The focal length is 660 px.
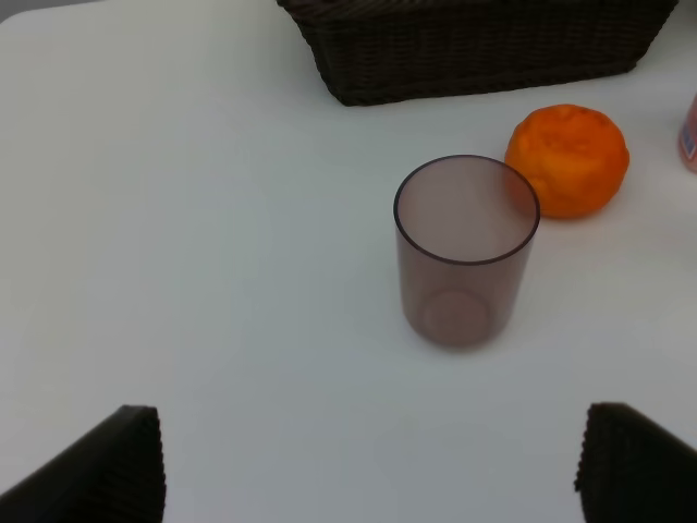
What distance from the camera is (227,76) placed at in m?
0.547

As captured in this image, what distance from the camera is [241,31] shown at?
1.901 ft

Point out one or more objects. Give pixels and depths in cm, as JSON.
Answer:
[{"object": "cup", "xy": [467, 248], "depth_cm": 39.3}]

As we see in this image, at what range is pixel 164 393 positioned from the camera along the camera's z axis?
391mm

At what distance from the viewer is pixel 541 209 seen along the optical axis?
0.438 metres

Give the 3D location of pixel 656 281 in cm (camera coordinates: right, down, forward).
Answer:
(19.1, 1.5, 41.4)

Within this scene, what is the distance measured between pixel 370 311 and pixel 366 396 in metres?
0.056

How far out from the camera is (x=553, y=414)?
1.212 feet

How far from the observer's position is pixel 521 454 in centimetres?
35.8

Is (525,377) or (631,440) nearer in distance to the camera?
(631,440)

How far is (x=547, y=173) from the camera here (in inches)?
16.42

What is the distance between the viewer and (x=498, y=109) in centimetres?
50.7

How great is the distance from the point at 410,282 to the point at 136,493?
0.263 meters

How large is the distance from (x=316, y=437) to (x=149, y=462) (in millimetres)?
272

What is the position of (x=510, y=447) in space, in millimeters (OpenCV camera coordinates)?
(88, 103, 361)

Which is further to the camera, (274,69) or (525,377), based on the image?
(274,69)

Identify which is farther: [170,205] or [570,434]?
[170,205]

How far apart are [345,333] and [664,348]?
18.6 cm
